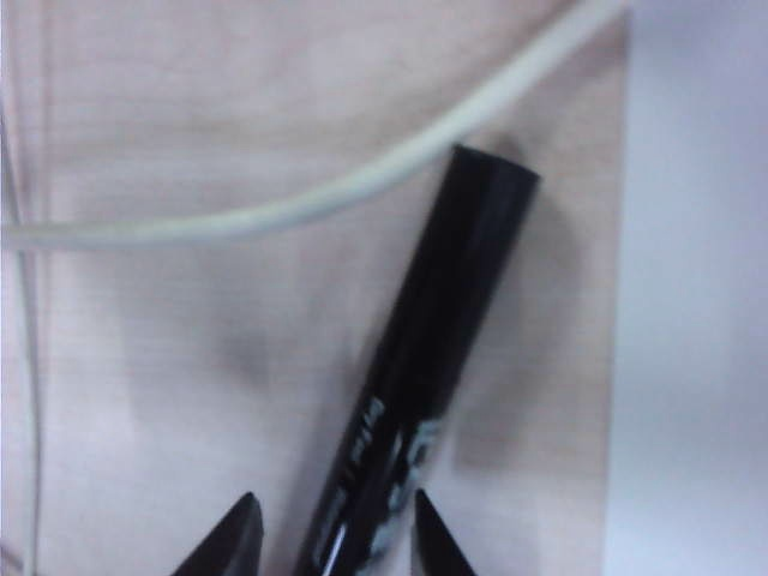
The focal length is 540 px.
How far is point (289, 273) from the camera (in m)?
0.113
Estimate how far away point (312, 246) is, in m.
0.110
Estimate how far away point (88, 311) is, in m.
0.136
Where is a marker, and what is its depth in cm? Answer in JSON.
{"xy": [486, 191], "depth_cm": 8.3}
